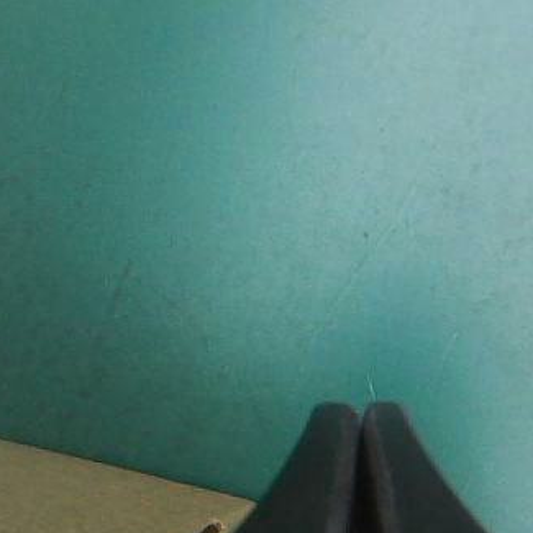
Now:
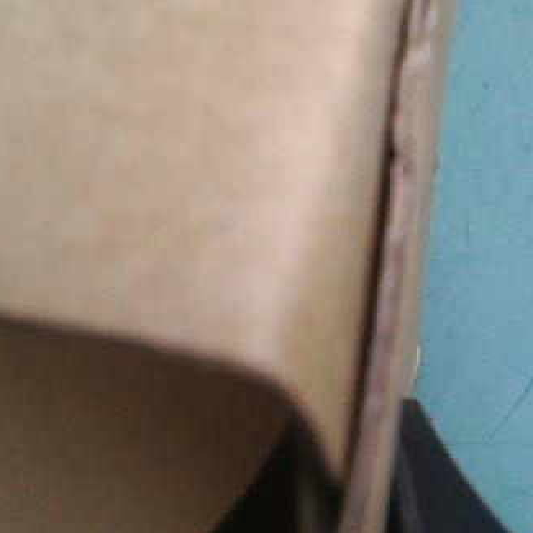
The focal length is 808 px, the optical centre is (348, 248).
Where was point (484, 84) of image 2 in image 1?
[364, 234]
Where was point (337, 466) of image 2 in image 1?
on the gripper
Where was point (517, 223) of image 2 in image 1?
[415, 372]
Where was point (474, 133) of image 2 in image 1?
[362, 287]
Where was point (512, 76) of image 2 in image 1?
[390, 221]
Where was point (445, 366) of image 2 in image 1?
hidden
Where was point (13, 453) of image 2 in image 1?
out of view
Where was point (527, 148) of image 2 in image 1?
[414, 294]
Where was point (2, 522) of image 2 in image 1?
out of view
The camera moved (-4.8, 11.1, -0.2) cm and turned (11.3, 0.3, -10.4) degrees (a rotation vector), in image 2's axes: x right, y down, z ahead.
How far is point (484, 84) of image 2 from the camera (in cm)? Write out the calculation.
Match in image 1: (364, 234)
Lens distortion: small
Corrected for the turn = (364, 234) rotated by (-11.3, -0.3, 10.4) degrees = (348, 397)
Shift in y = 397 − 84 = 313 px
Pixels from centre = 397 − 248 = 149 px
Depth = (focal length × move down − pixels from centre × move ahead) / shift = (808 × 11.1 − 149 × (-0.2)) / 313 = (8968.8 − (-29.8)) / 313 = 8998.6 / 313 = 28.7 cm
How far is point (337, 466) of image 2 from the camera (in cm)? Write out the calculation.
Match in image 1: it moves with the camera, so can't triangulate
Depth by eye ≈ 9.8 cm
